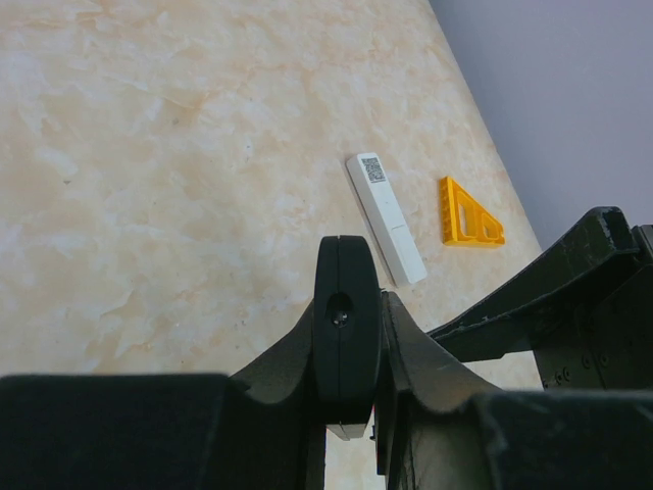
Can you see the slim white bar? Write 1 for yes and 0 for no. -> 1
